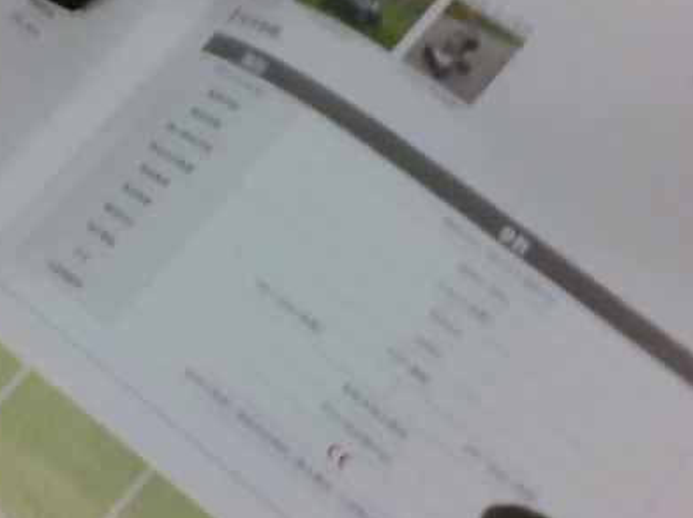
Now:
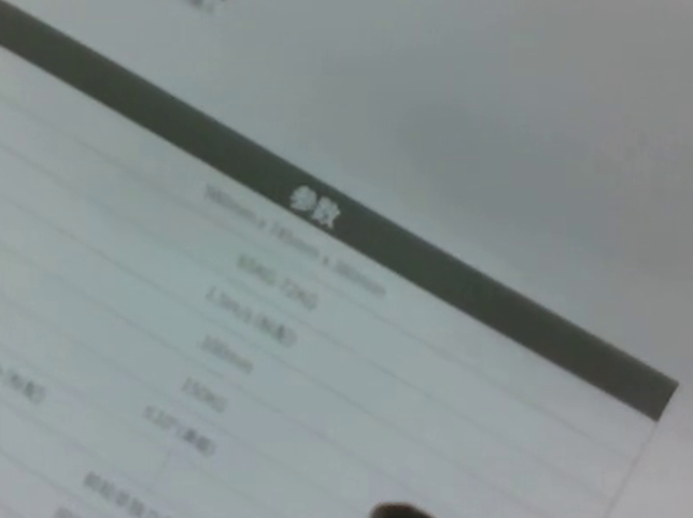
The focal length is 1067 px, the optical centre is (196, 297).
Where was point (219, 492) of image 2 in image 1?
[430, 409]
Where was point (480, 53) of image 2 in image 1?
[631, 165]
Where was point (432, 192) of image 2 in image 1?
[592, 244]
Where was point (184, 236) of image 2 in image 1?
[426, 247]
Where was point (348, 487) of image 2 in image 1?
[516, 418]
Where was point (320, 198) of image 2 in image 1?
[517, 235]
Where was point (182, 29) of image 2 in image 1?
[440, 121]
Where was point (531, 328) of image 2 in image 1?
[647, 337]
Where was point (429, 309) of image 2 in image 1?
[582, 315]
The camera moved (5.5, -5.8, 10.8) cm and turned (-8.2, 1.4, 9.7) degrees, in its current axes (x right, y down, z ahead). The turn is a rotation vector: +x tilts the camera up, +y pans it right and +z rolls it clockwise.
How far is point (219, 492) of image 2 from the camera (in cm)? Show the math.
Match in image 1: (430, 409)
Lens distortion: small
Without the rotation = (430, 409) rotated by (8.2, -1.4, -9.7) degrees = (405, 218)
Shift in y = 218 - 492 = -274 px
Pixels from centre = 218 - 297 = -79 px
Depth = (focal length · move down - pixels from centre · move ahead) / shift = (1067 · (-5.8) - (-79) · 10.8) / (-274) = (-6188.6 - (-853.2)) / (-274) = -5335.4 / (-274) = 19.5 cm
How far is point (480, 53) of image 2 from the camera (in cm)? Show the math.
Match in image 1: (631, 165)
Lens distortion: small
Without the rotation = (631, 165) rotated by (8.2, -1.4, -9.7) degrees = (573, -63)
Shift in y = -63 - 53 = -116 px
Pixels from centre = -63 - 297 = -360 px
Depth = (focal length · move down - pixels from centre · move ahead) / shift = (1067 · (-5.8) - (-360) · 10.8) / (-116) = (-6188.6 - (-3888)) / (-116) = -2300.6 / (-116) = 19.8 cm
